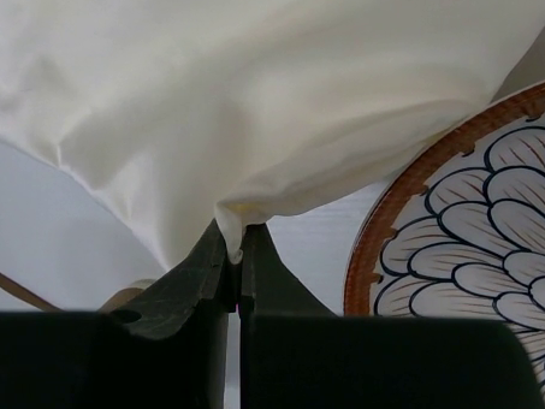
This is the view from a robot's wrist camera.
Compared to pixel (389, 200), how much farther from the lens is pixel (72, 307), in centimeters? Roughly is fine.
17 cm.
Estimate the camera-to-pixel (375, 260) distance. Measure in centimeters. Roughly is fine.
18 cm.
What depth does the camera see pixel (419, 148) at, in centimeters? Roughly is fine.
16 cm.
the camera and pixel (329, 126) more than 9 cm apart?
Yes.
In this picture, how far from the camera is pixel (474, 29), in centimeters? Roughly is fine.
15 cm.
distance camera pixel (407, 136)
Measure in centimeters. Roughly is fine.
16 cm.
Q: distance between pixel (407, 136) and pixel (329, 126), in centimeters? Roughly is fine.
3 cm.
